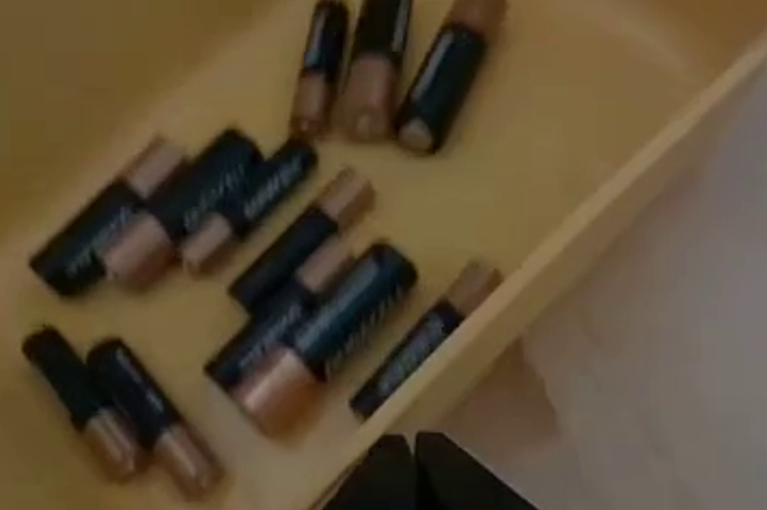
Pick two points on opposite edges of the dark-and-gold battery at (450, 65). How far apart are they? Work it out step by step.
Real size ≈ 1.3 cm
Edges: (428, 54), (474, 77)
Apparent size = √((474 − 428)² + (77 − 54)²) = 51 px
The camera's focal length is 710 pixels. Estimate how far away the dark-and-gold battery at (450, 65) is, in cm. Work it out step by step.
Depth = focal length × real size ÷ apparent size = 710 × 1.3 ÷ 51 = 18.1 cm
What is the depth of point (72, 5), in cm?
16.9
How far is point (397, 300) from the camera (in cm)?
16.1
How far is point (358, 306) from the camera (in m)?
0.157
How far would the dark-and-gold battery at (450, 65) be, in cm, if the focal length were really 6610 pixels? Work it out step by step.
Depth = focal length × real size ÷ apparent size = 6610 × 1.3 ÷ 51 = 168.5 cm
